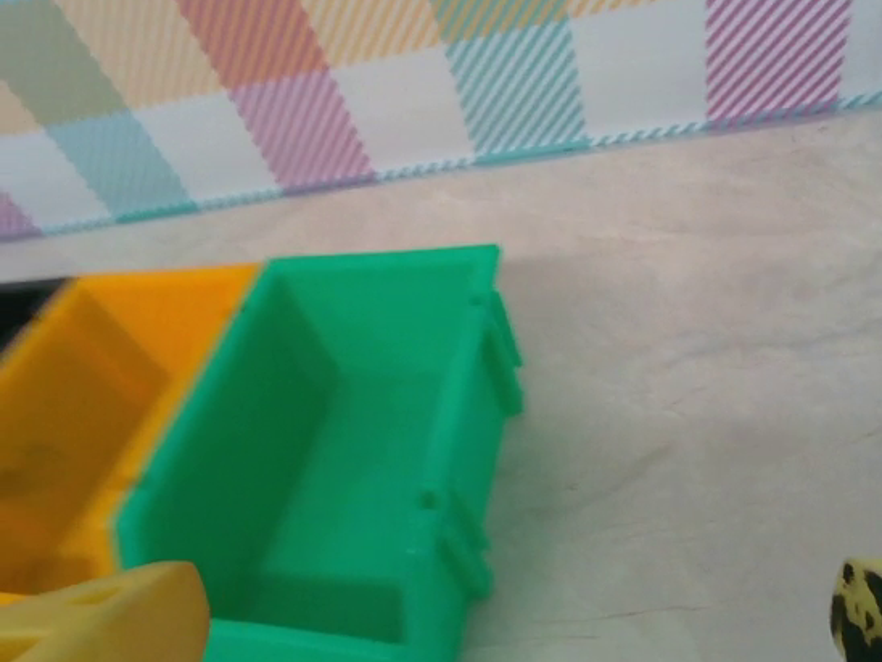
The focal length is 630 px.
Does the orange bin located at (98, 376) appear on the right-hand side relative to the gripper?
(1) Yes
(2) No
(2)
Does the TCP fall short of the orange bin located at (98, 376) after 600 mm along its heading?
(1) Yes
(2) No
(2)
